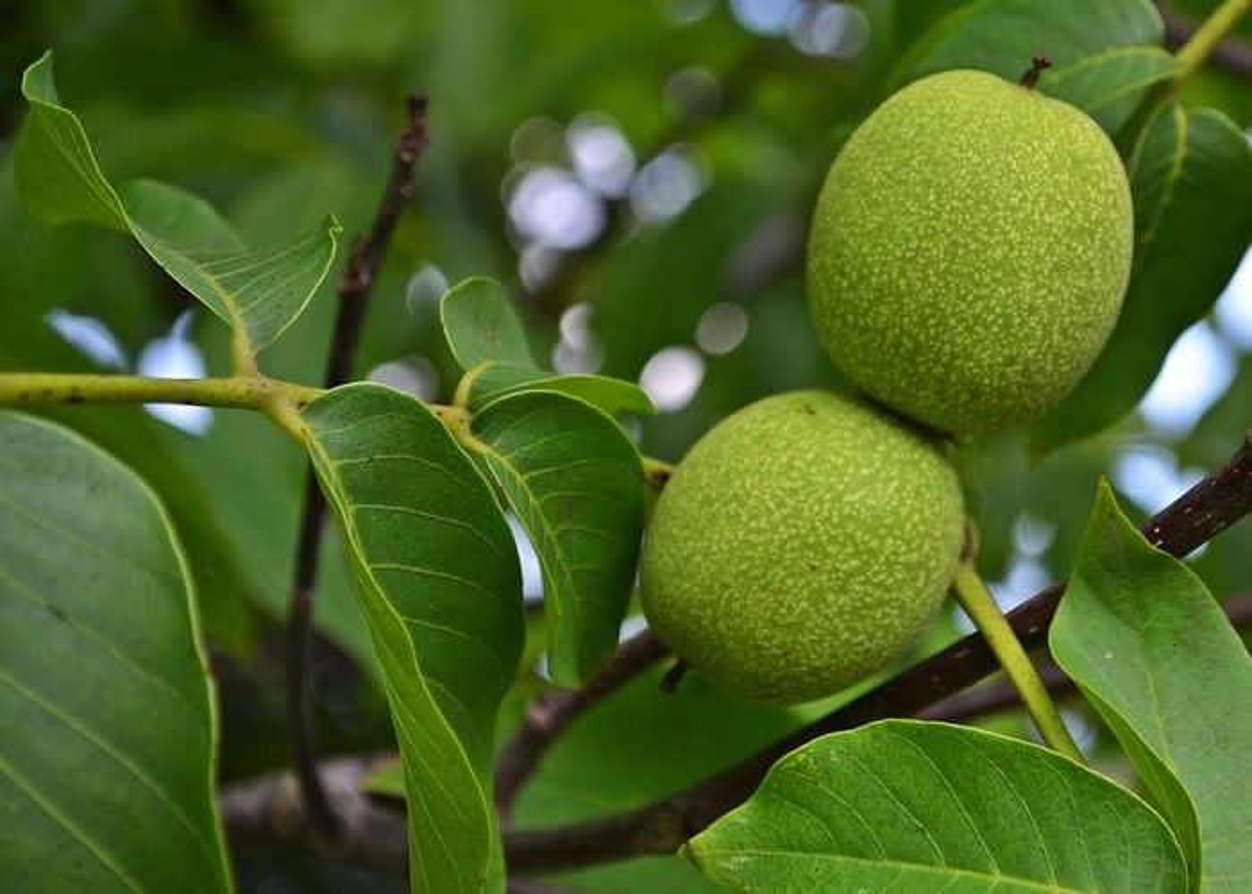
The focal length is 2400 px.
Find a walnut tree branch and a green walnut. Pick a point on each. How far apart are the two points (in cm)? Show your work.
Walnut tree branch: pixel (313, 497), depth ≈ 34.8 cm
Green walnut: pixel (970, 253), depth ≈ 31.8 cm
Offset across the image ≈ 9.7 cm
Depth offset = 34.8 - 31.8 = 3.0 cm
Distance = sqrt(offset across the image^2 + depth offset^2) = sqrt(9.7^2 + 3.0^2) = 10.2 cm
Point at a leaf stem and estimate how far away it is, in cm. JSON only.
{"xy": [1013, 660], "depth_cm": 30.7}
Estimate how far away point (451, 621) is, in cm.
30.2
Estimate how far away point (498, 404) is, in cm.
31.3
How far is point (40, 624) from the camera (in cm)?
30.4
